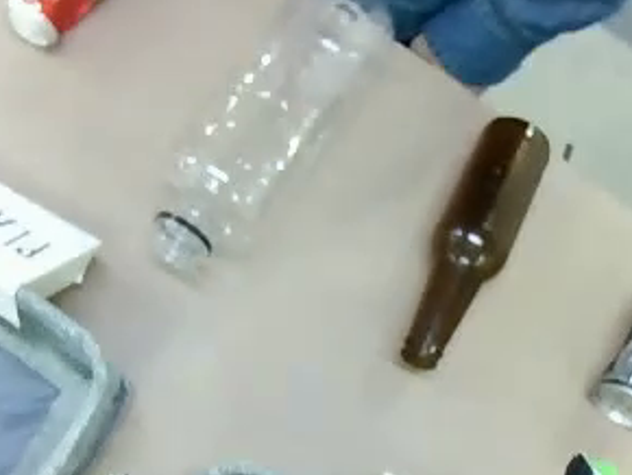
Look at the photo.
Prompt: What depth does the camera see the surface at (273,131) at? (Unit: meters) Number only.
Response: 0.565

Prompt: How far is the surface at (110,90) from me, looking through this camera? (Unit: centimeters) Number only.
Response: 55.7

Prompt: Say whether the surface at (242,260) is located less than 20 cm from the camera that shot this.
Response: No

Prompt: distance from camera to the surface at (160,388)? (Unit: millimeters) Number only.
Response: 482

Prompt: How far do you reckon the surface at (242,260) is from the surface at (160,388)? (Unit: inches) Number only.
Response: 4.0

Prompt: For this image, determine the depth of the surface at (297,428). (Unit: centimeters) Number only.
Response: 48.8

